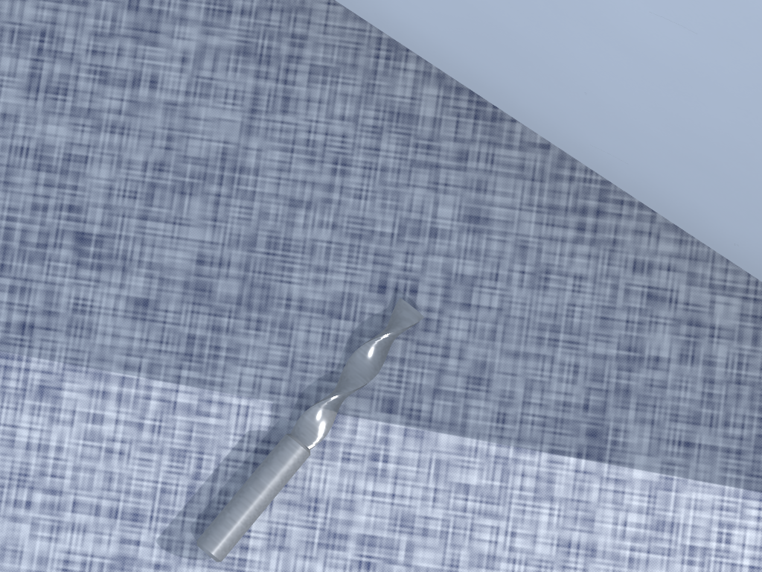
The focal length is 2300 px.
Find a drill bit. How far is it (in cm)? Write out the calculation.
Location: (301, 439)
Endpoints: (207, 553), (412, 307)
Size in pixels = sqrt((412 - 207)**2 + (553 - 307)**2) = 320 px
Actual size ~ 8.9 cm
Distance from the camera = focal length * actual size / size in pixels = 2300 * 8.9 / 320 = 64.0 cm
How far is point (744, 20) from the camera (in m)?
0.471
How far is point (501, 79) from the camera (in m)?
0.632
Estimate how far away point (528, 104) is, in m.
0.638
